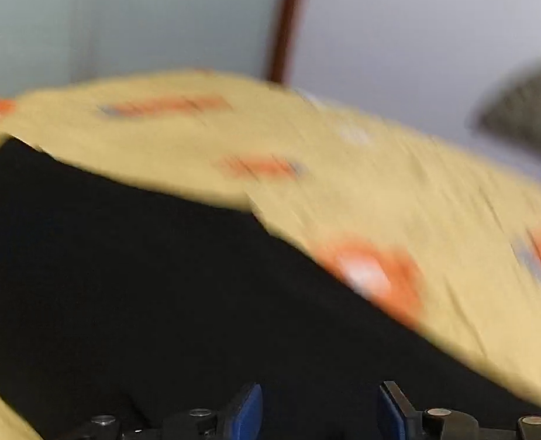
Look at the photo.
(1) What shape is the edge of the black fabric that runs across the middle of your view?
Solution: It is an uneven line that slopes down toward the right, with a small corner partway along.
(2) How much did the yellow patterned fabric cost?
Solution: I can't tell from the photo.
(3) Give me the range from the camera to the point at <123, 34>.
Solution: 103.3 cm
(4) Distance, the point at <127, 291> to the spot at <121, 296>?
Solution: 0.5 cm
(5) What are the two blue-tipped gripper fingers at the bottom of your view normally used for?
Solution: Gripping and holding objects.
